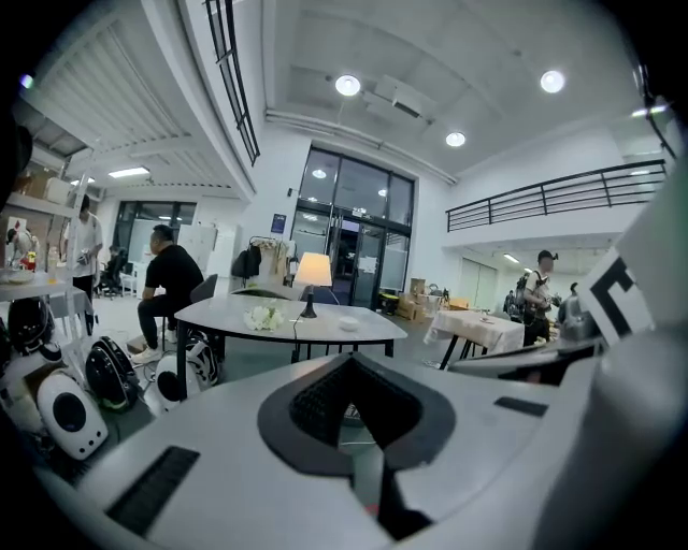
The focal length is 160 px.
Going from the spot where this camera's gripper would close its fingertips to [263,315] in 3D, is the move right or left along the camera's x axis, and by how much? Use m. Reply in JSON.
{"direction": "left", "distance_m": 0.350}

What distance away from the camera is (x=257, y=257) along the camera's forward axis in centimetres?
326.3

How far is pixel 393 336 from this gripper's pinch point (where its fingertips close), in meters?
0.731

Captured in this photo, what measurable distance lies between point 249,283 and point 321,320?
3.128m

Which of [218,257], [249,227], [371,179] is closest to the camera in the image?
[218,257]

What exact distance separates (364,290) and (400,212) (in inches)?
106.80

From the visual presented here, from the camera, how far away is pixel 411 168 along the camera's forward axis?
451.5cm

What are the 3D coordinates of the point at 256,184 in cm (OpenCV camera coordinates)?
(-213.0, -211.8, 326.9)

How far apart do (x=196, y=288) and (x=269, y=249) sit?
243.4 centimetres

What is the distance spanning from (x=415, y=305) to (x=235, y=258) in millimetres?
4345

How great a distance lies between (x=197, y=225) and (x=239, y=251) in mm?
1119

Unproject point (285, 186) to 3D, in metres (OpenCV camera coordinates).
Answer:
(-1.510, -2.156, 3.584)

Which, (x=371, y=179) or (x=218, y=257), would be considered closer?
(x=218, y=257)

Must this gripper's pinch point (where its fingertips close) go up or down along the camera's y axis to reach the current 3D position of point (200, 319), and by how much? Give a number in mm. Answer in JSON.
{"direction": "down", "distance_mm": 141}

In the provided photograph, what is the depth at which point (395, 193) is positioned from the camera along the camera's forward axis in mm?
4785

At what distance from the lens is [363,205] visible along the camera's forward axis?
14.563 ft

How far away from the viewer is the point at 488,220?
3552 mm

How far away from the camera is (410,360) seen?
1.901 metres

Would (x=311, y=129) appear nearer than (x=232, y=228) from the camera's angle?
No

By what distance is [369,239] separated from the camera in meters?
4.522

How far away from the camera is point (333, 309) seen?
1.168m

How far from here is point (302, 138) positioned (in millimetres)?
3637

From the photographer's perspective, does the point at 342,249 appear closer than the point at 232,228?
No

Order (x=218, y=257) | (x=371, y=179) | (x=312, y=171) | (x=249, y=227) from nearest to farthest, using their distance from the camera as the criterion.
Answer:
(x=218, y=257)
(x=249, y=227)
(x=312, y=171)
(x=371, y=179)

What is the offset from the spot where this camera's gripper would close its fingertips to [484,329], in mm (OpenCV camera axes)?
(1091, 390, 935)

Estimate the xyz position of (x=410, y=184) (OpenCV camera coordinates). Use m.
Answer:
(2.149, -3.072, 4.959)

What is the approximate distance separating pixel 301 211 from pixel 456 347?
175.56 inches
